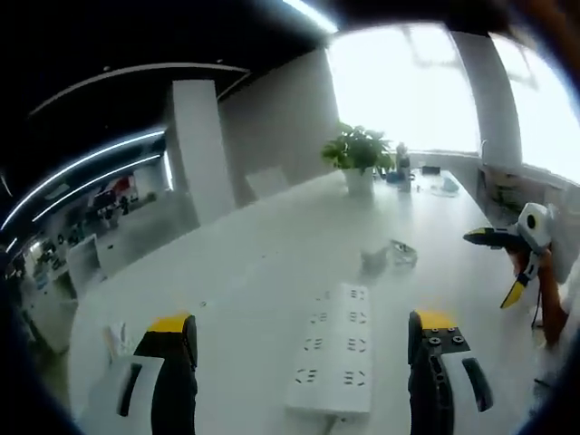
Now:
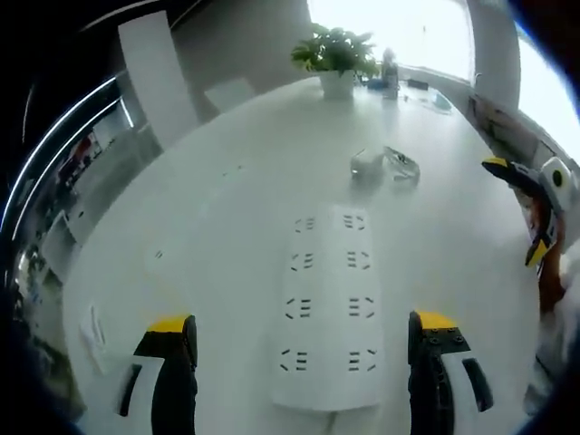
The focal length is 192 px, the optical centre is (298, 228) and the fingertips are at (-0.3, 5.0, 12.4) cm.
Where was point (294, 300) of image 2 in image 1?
[311, 339]
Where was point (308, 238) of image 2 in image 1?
[324, 304]
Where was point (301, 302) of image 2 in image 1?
[315, 340]
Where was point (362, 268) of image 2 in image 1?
[359, 322]
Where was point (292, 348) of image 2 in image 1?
[305, 368]
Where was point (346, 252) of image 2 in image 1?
[349, 312]
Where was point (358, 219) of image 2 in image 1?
[361, 293]
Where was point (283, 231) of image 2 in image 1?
[305, 301]
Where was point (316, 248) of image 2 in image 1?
[329, 309]
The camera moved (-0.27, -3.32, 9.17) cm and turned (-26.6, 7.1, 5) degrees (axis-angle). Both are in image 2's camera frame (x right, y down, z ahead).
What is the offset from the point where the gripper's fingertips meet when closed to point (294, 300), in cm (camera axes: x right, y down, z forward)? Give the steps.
Match in image 1: (311, 339)
Lens distortion: too large to triangulate
Estimated depth ≈ 15.5 cm
Right of the camera ≈ -0.3 cm
Down from the camera ≈ 6.1 cm
Offset = (right, down, depth) − fingertips = (-0.3, 6.1, 15.5) − (-0.3, 5.0, 12.4) = (0.0, 1.1, 3.1) cm
Would the fingertips close on that exact spot? no
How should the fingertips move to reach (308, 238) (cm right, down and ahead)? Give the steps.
Match in image 1: (324, 304)
Lens distortion: too large to triangulate
Estimated depth ≈ 19.3 cm
Right of the camera = (x − centre x) × depth / focal length = (308 − 298) × 19.3 / 192 = 1.0 cm
Down from the camera = (y − centre y) × depth / focal length = (238 − 228) × 19.3 / 192 = 1.0 cm
Offset = (right, down, depth) − fingertips = (1.0, 1.0, 19.3) − (-0.3, 5.0, 12.4) = (1.3, -4.0, 6.9) cm
Would the fingertips close on that exact spot? no
